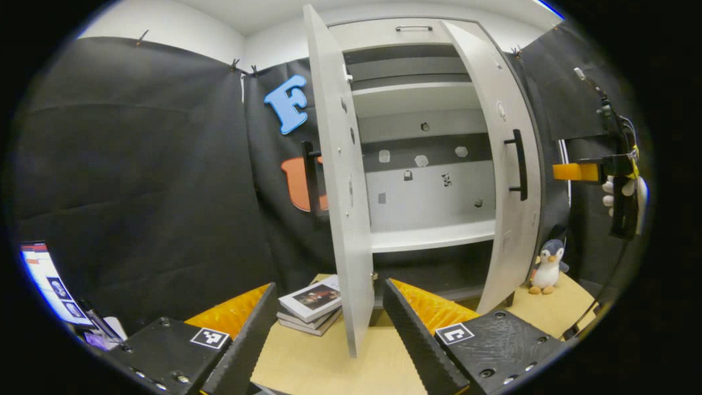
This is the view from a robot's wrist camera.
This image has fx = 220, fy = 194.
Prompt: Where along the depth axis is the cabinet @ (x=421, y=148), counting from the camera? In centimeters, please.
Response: 71.4cm

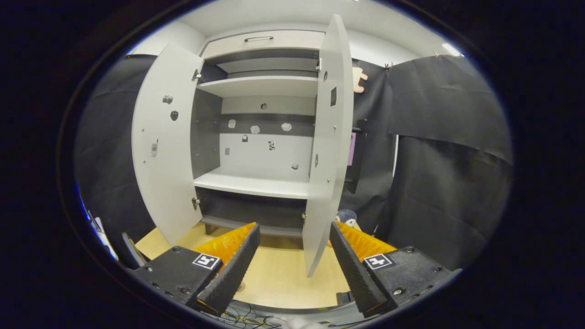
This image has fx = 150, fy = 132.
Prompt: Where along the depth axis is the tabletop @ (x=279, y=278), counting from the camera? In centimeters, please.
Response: 40.8cm

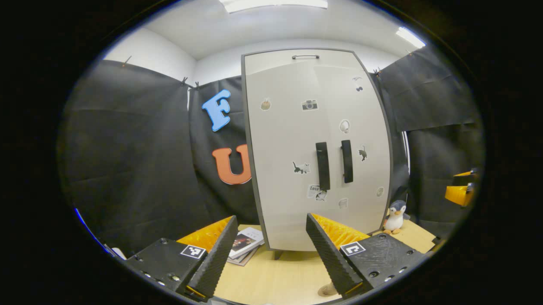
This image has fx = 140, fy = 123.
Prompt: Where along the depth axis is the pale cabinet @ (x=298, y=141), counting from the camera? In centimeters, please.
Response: 39.2cm

